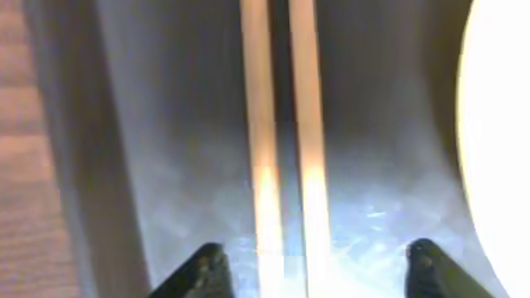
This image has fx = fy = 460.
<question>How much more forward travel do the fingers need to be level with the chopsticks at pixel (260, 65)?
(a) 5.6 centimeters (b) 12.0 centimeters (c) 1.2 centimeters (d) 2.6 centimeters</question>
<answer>(a) 5.6 centimeters</answer>
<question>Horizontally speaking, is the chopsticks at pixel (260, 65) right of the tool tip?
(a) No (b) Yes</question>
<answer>(a) No</answer>
